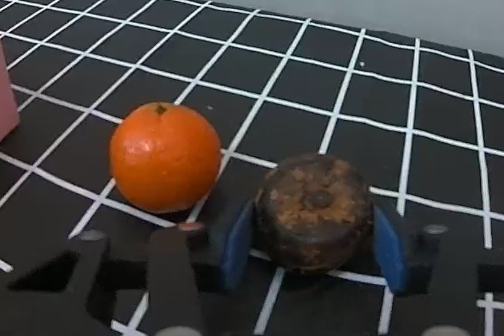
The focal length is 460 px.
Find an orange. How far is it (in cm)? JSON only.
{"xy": [164, 153], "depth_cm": 15.1}
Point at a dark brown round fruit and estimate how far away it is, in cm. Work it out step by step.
Position in the image: (312, 205)
Edge pixels: (313, 154), (313, 271)
Span in the image = 271 − 154 = 117 px
Actual span ≈ 4.2 cm
Depth = focal length × actual span ÷ span in the image = 460 × 4.2 ÷ 117 = 16.5 cm
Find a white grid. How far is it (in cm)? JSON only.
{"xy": [468, 60], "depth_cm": 30.6}
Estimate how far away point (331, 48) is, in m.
0.294
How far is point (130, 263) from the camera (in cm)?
8.2
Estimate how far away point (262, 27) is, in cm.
30.7
